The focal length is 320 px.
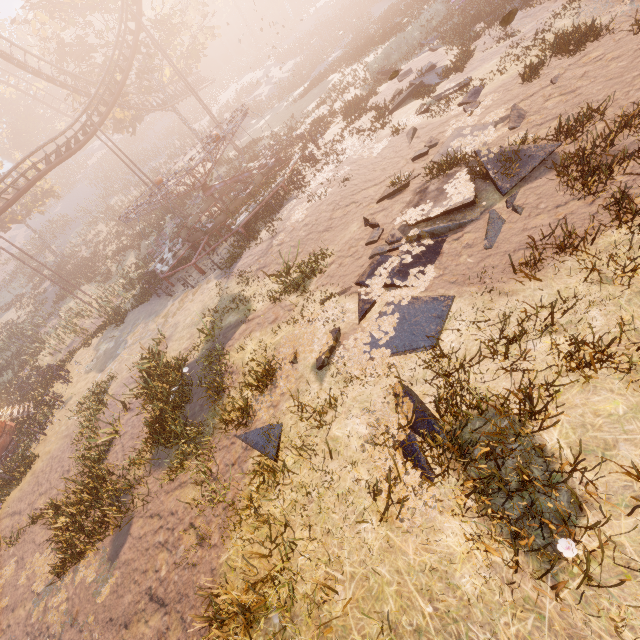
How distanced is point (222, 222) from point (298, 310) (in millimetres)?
12617

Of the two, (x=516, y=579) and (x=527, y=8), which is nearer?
(x=516, y=579)

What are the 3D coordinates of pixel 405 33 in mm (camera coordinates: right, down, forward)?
(5891, -19739, 22047)

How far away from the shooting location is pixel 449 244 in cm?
773

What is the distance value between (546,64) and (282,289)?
1135cm

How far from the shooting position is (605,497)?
3395 mm

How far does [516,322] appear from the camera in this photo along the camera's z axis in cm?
554

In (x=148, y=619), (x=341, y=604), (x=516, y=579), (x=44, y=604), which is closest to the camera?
(x=516, y=579)

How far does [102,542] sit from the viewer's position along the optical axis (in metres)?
7.78

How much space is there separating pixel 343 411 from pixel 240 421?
2.69 meters

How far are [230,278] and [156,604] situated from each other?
10528 millimetres

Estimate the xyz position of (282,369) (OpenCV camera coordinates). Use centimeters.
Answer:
(-93, 123, 794)

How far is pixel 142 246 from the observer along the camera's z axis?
31.4 meters

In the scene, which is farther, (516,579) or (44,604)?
(44,604)

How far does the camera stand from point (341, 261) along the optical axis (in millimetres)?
10086

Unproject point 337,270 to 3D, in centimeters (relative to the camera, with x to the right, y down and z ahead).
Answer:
(54, -153, 988)

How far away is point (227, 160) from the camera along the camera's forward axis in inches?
1302

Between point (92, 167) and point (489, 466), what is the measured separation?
82560mm

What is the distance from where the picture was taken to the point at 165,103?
35.1 meters

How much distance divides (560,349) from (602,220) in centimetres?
279

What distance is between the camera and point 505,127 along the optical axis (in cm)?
952

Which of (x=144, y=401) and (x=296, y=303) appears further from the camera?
(x=144, y=401)

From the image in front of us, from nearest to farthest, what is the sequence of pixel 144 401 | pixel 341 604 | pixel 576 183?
pixel 341 604
pixel 576 183
pixel 144 401
